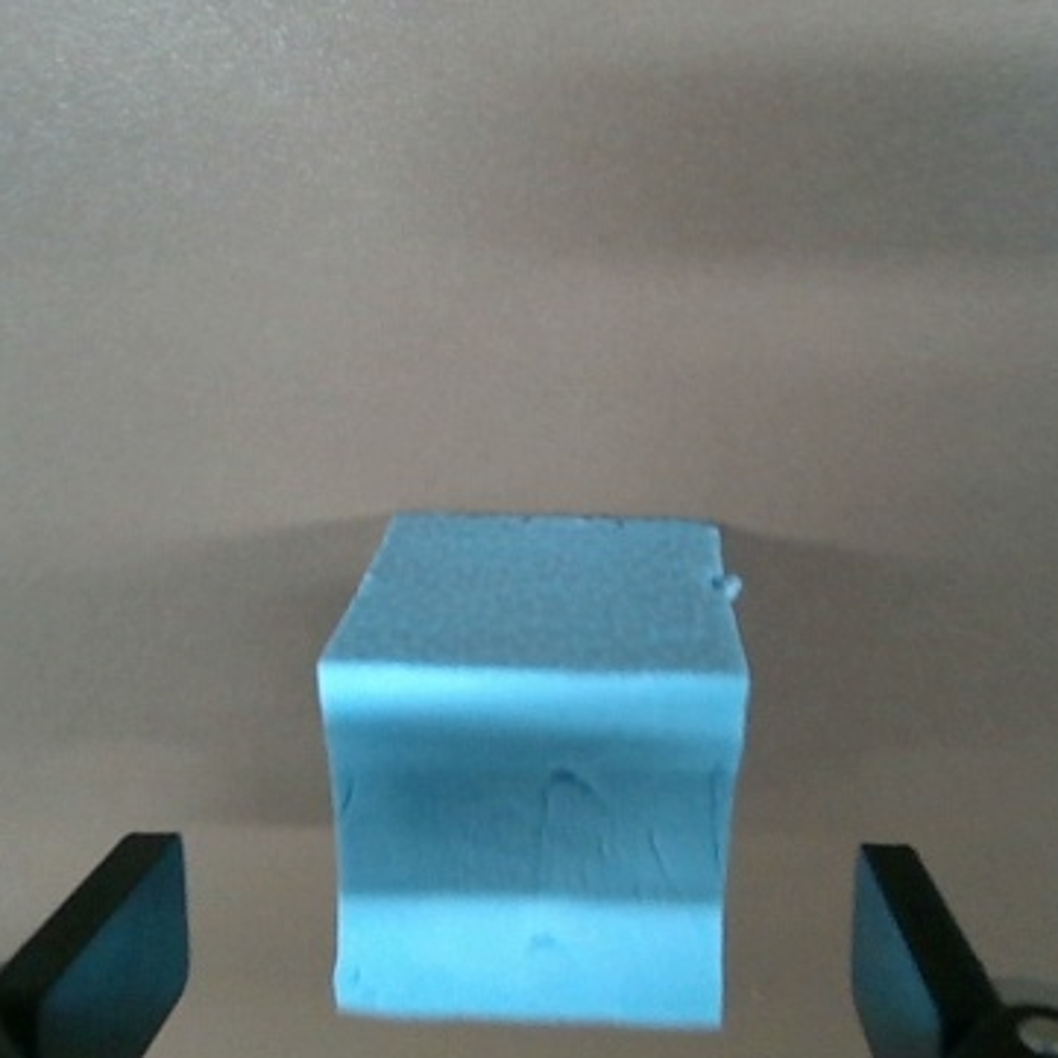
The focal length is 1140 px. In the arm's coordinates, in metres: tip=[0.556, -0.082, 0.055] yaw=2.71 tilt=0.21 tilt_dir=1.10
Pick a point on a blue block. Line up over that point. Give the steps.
Blue block: pixel (529, 775)
Going straight down, the gripper lands at: (521, 911)
Gap right in the picture ≈ 0.003 m
Gap up in the picture ≈ 0.027 m
Picture right, in the arm's axes = (cos(yaw), sin(yaw)) = (cos(2.71), sin(2.71)) = (-0.908, 0.418)
Picture up, in the arm's axes = (-sin(yaw), cos(yaw)) = (-0.418, -0.908)
Move = gap right × picture right + gap up × picture up = 0.003 × (-0.908, 0.418) + 0.027 × (-0.418, -0.908) = (-0.014, -0.023) m
Target = tip + move = (0.556, -0.082) + (-0.014, -0.023) = (0.542, -0.105) m
Distance to move = √((-0.014)² + (-0.023)²) = 0.027 m
Already lined up (within 0.02 m)? 0.027 ≥ 0.02, so no
